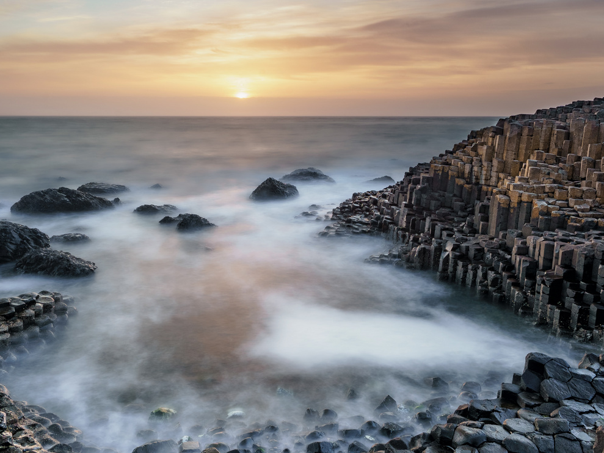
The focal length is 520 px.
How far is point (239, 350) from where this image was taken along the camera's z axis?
8.66 metres

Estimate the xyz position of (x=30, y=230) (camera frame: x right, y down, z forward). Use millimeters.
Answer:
(-6970, 111, 13558)

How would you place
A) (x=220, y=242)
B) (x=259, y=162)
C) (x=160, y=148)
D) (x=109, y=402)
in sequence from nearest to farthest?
1. (x=109, y=402)
2. (x=220, y=242)
3. (x=259, y=162)
4. (x=160, y=148)

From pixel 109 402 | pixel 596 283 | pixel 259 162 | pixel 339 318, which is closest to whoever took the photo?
pixel 109 402

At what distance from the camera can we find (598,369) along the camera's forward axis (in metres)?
5.86

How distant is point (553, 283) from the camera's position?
28.9ft

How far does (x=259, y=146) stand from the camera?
1996 inches

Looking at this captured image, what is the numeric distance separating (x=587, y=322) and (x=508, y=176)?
576 cm

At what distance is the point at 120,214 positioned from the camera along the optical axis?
19566 mm

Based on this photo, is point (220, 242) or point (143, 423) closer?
point (143, 423)

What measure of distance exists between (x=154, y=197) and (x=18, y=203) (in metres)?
6.30

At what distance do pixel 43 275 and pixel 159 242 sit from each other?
4119 millimetres

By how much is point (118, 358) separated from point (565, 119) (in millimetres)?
12885

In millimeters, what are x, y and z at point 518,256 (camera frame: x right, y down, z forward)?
(4262, 599, 10070)

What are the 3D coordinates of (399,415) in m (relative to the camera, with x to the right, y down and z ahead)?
(1.21, 2.36, 6.37)

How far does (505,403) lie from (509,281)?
4735 millimetres

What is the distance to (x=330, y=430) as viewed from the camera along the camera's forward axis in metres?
5.95

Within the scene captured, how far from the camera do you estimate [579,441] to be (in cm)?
462

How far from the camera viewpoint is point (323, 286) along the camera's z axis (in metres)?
12.0

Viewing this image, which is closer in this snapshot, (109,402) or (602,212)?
(109,402)

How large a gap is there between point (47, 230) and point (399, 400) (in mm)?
14117

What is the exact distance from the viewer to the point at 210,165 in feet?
117
